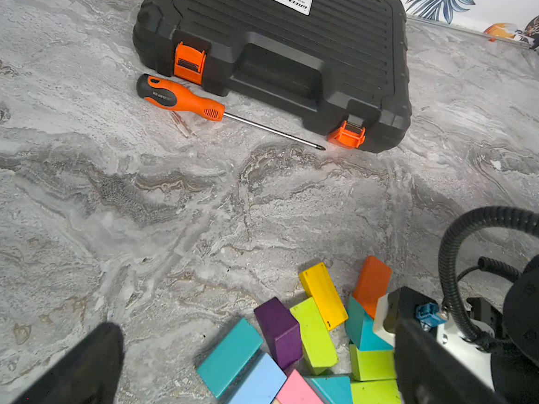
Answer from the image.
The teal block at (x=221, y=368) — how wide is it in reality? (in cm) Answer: Maybe 3.1 cm.
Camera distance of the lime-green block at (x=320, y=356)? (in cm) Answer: It's roughly 31.2 cm from the lens.
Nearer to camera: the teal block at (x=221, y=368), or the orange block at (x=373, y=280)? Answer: The teal block is nearer.
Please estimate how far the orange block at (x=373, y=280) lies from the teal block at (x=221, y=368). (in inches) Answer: approx 7.4 in
